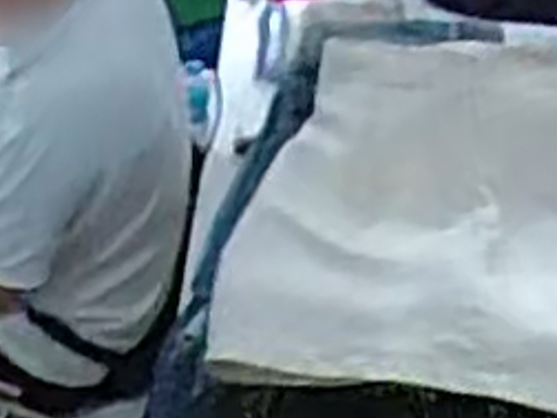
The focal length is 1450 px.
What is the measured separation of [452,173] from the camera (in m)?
1.350

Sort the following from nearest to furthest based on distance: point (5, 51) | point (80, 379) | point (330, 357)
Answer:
point (330, 357), point (5, 51), point (80, 379)

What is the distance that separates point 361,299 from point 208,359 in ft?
0.489

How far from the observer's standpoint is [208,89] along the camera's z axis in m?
2.172

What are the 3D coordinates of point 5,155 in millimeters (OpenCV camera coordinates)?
(-302, -58, 1592)

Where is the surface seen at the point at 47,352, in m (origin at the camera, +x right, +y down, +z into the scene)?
(-0.278, 0.174, 1.745)

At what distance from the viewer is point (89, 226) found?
5.383 feet

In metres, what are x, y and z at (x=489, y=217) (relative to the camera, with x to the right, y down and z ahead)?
(0.190, 0.007, 1.348)

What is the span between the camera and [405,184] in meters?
1.353

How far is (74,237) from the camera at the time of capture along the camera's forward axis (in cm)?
163.8

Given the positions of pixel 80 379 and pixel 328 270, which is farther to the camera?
pixel 80 379

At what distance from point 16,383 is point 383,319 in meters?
0.623

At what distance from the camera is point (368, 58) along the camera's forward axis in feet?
4.511

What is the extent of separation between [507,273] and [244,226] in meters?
0.239

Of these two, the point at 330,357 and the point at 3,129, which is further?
the point at 3,129

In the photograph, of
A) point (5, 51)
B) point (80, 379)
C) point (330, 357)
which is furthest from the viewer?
point (80, 379)

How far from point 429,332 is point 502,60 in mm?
273

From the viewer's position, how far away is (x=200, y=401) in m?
1.351

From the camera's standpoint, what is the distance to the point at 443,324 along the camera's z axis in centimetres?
130.0

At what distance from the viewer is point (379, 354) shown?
1289mm

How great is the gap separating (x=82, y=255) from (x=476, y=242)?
0.520 metres

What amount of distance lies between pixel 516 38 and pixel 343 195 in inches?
8.94
